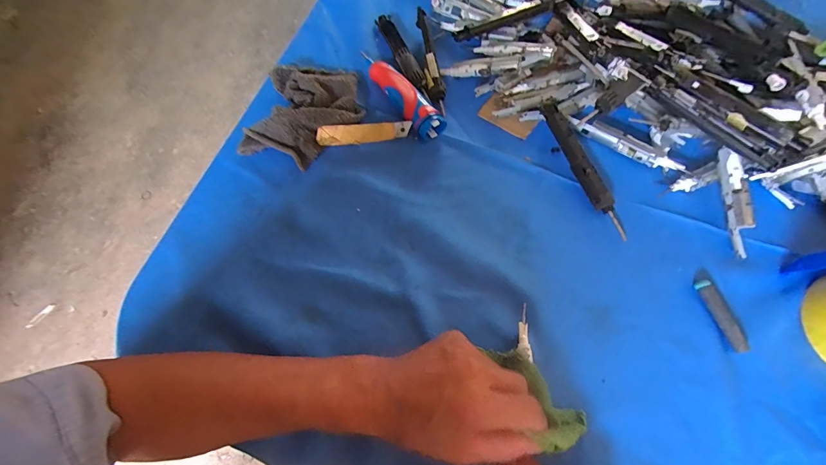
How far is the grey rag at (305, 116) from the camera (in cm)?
43.4
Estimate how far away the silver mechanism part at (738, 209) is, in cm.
36.6
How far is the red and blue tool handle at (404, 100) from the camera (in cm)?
44.6
